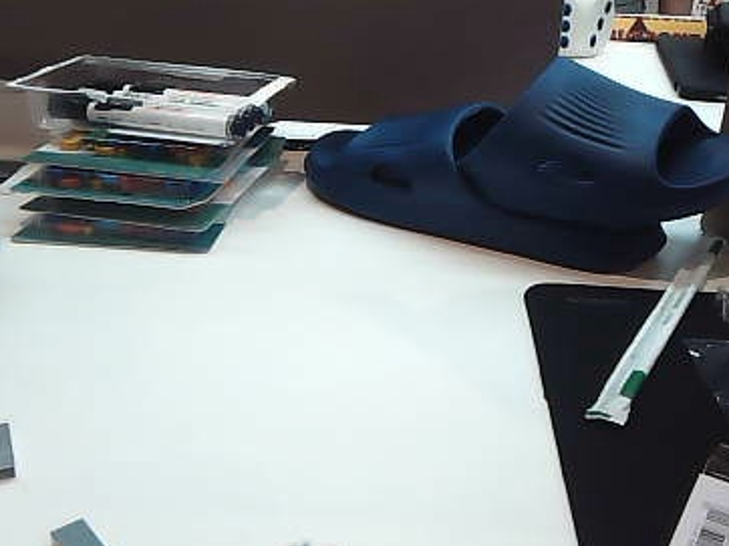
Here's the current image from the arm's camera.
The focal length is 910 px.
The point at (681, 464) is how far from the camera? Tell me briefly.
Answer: 40.4 centimeters from the camera.
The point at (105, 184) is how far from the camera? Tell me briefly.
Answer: 61.0 centimeters from the camera.
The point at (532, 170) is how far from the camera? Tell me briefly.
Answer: 57.6 centimeters from the camera.
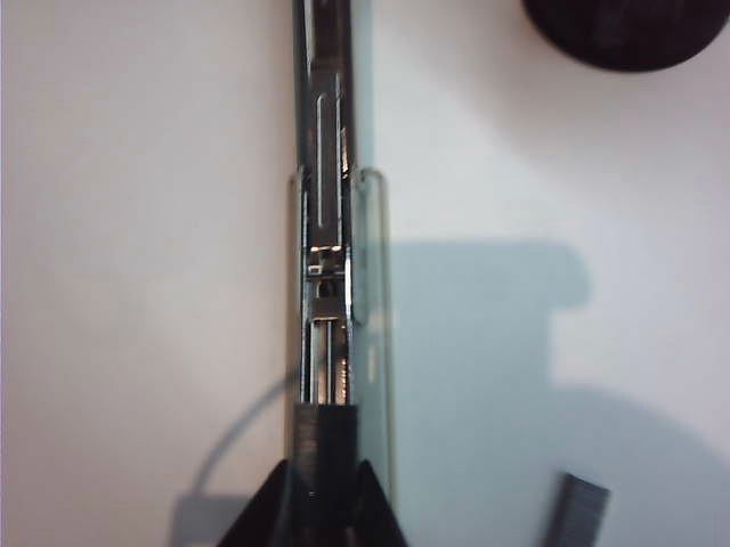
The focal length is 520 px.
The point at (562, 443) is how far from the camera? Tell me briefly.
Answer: 17.5 centimeters from the camera.
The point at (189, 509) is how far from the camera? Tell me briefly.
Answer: 18.1 centimeters from the camera.
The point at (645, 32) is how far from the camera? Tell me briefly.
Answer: 18.8 centimeters from the camera.
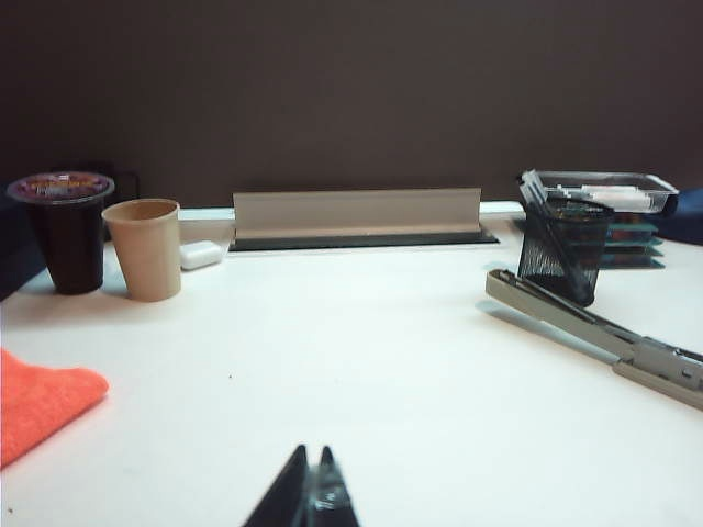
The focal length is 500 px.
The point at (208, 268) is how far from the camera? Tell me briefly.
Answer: 60.6 centimeters from the camera.
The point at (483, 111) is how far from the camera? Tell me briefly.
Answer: 73.5 centimeters from the camera.
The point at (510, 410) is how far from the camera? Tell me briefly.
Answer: 37.3 centimeters from the camera.
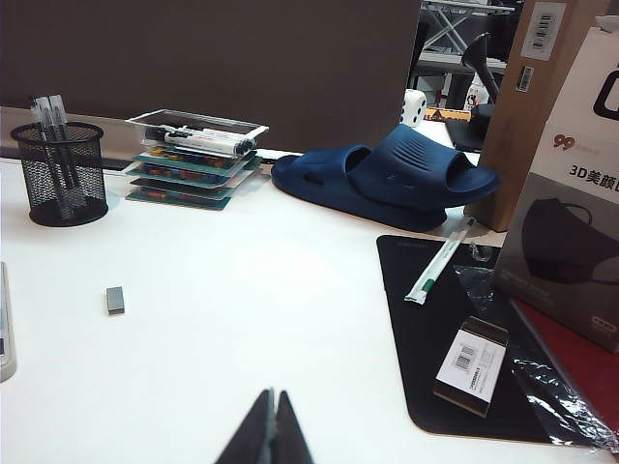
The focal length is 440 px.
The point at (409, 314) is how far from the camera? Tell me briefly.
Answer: 40.6 centimeters from the camera.
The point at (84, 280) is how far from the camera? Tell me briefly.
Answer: 41.1 centimeters from the camera.
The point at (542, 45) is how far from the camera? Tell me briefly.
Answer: 51.5 centimeters from the camera.
